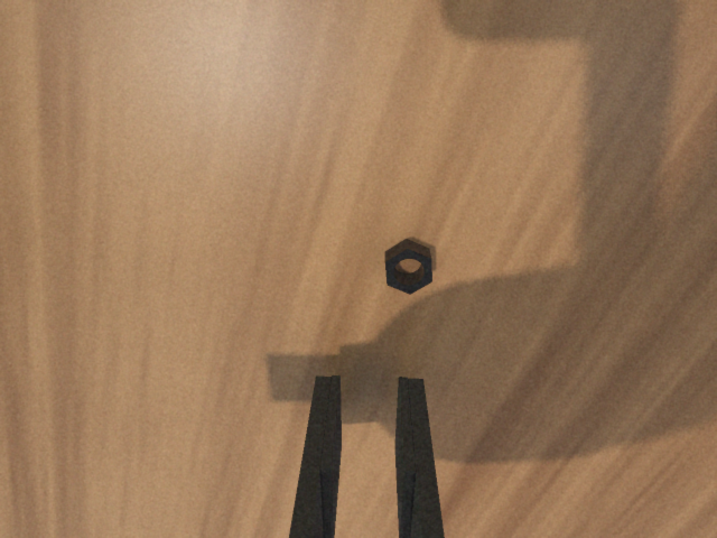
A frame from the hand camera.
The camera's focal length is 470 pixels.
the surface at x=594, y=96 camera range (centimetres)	8.6
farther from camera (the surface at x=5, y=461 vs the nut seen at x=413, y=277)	surface at x=5, y=461
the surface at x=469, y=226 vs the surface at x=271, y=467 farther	surface at x=271, y=467
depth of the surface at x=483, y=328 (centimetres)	11.2
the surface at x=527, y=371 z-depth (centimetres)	11.8
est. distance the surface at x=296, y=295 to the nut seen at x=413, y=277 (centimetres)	2.7
